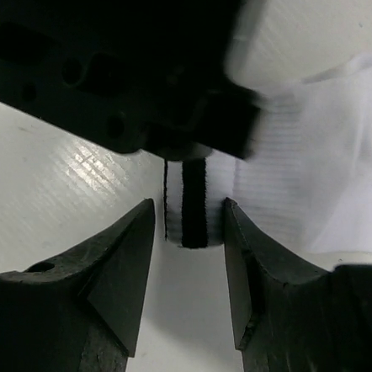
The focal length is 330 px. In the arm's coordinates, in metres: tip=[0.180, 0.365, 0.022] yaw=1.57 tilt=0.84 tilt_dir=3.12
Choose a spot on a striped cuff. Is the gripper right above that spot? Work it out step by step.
Striped cuff: at (194, 208)
Spot straight below the gripper: (187, 208)
Gap right in the picture ≈ 0.003 m
Gap up in the picture ≈ 0.000 m
Picture right, in the arm's axes = (cos(yaw), sin(yaw)) = (cos(1.57), sin(1.57)) = (0.001, 1.000)
Picture up, in the arm's axes = (-sin(yaw), cos(yaw)) = (-1.000, 0.001)
Move = gap right · picture right + gap up · picture up = 0.003 · (0.001, 1.000) + 0.000 · (-1.000, 0.001) = (0.000, 0.003) m
Goal = tip + move = (0.180, 0.365) + (0.000, 0.003) = (0.180, 0.368) m
Distance to move = √(0.000² + 0.003²) = 0.003 m
Lined up (within 0.02 m)? 0.003 < 0.02, so yes
